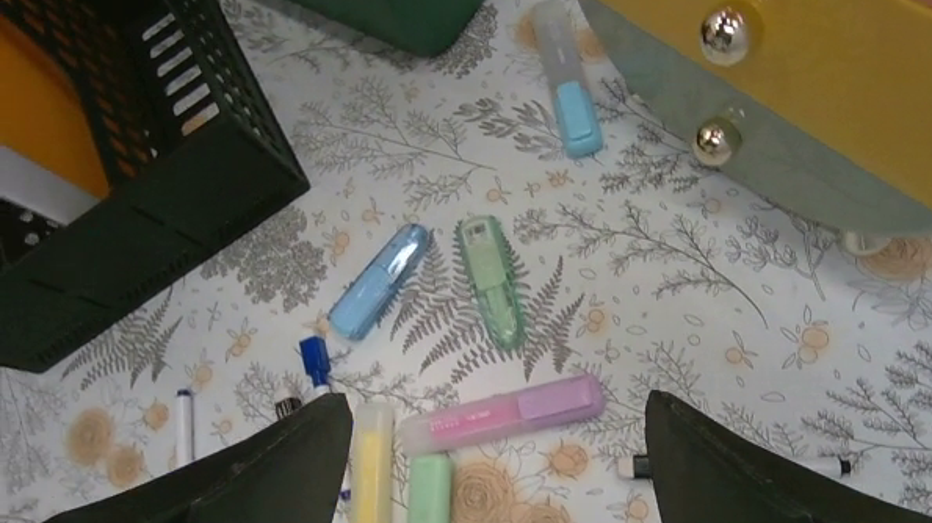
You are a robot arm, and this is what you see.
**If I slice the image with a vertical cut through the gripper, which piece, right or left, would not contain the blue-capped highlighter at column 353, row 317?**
right

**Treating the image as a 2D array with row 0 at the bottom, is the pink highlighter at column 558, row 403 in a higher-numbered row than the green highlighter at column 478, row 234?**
no

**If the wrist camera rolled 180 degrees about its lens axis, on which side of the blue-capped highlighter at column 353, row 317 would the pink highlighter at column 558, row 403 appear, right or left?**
left

